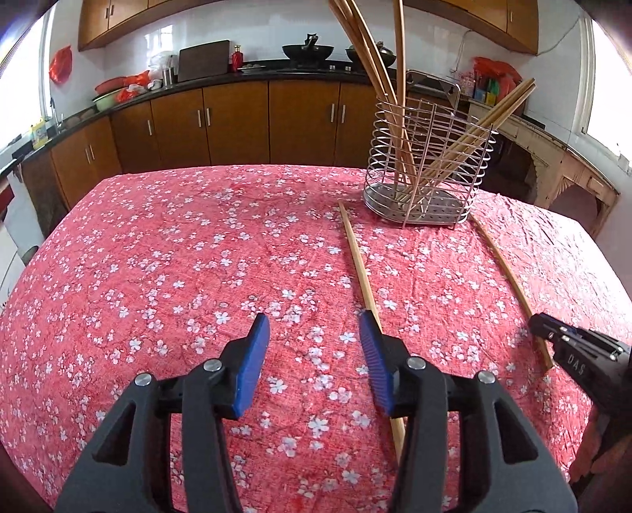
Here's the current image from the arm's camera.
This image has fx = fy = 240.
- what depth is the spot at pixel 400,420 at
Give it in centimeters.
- approx. 11.4 cm
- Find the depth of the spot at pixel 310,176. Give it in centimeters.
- approx. 33.6 cm
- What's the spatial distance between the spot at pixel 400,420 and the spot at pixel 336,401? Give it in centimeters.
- approx. 4.2 cm
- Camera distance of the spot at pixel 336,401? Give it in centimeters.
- approx. 12.8 cm
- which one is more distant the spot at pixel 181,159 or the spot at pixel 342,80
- the spot at pixel 181,159
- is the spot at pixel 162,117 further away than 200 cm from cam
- nope
